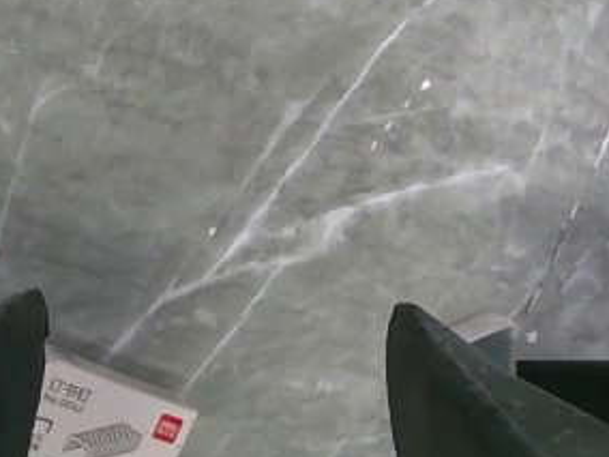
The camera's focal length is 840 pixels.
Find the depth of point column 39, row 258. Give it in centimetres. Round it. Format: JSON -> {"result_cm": 24}
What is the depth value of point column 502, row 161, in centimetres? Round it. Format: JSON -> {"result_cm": 33}
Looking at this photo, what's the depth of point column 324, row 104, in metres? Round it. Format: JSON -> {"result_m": 0.28}
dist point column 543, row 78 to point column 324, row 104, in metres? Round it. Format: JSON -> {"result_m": 0.10}
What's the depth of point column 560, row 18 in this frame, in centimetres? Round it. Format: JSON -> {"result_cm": 33}
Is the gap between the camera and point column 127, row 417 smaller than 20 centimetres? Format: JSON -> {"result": false}
